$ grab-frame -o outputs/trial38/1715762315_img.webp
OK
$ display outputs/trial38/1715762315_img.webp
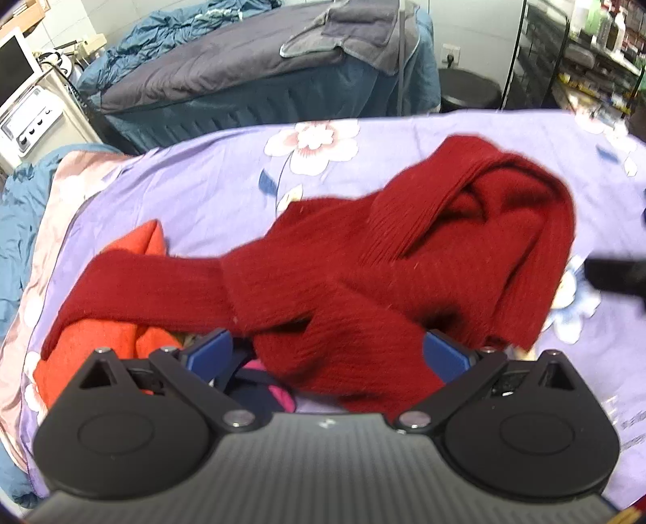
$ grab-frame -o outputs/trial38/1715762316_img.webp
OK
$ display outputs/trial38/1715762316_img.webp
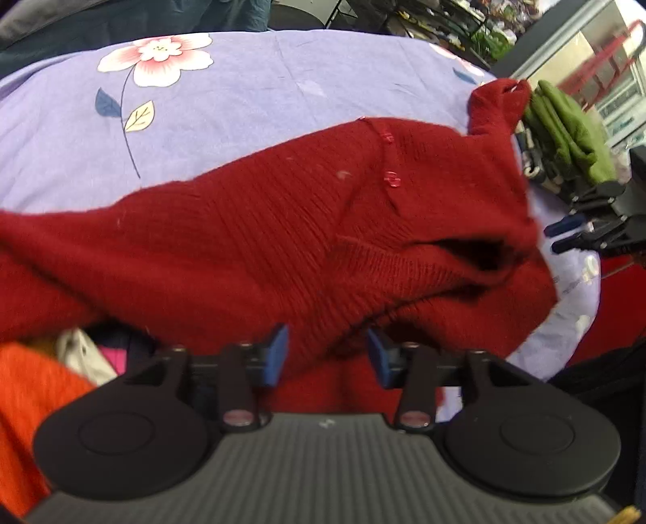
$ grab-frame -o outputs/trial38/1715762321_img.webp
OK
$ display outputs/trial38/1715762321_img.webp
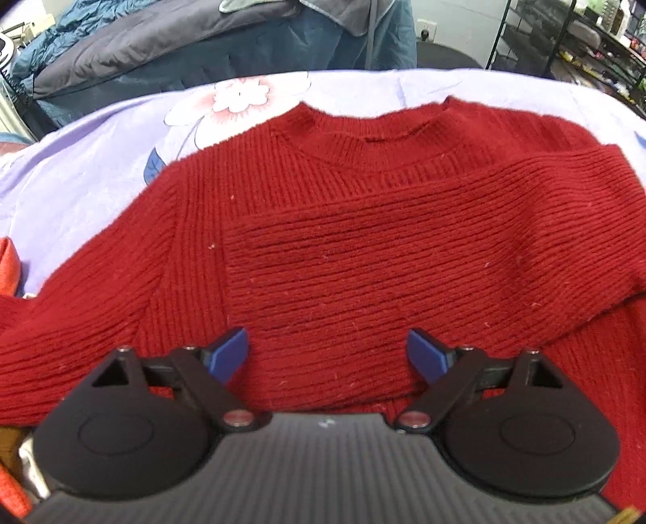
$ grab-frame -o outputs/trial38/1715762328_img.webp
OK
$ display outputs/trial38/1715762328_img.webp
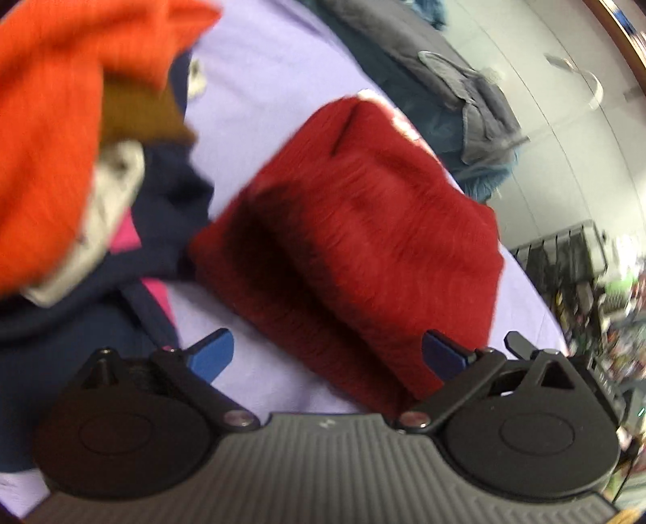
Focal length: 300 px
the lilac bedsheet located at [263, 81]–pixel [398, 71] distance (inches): 23
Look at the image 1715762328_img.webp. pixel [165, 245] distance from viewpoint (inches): 6
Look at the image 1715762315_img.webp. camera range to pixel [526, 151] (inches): 16
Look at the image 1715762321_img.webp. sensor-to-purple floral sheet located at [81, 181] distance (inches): 10
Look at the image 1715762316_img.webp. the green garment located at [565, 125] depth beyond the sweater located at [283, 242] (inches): 8
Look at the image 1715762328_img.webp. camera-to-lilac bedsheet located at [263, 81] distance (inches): 11
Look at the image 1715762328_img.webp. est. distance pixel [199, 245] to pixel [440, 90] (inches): 28
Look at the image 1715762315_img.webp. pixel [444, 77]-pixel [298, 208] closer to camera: pixel [298, 208]
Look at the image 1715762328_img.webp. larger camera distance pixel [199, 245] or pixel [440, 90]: pixel [440, 90]
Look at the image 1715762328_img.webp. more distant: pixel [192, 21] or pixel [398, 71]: pixel [398, 71]
